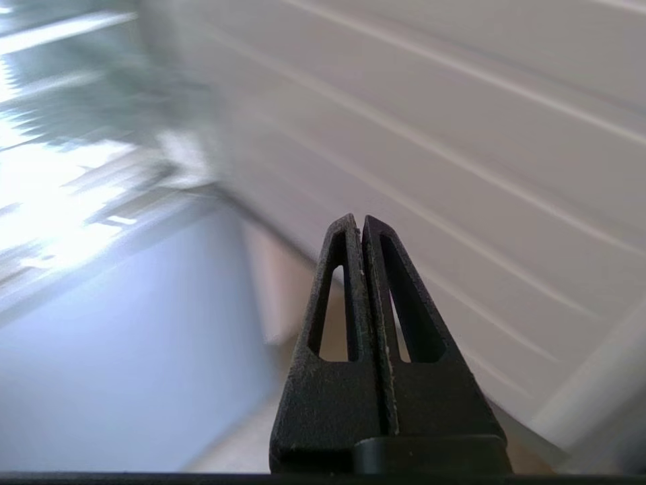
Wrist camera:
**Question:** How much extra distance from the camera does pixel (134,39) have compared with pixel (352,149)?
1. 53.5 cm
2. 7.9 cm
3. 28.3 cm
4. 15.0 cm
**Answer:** 4

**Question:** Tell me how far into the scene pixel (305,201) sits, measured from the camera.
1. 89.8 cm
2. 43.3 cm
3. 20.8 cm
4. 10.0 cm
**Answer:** 2

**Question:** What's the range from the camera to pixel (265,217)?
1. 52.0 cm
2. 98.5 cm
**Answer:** 1

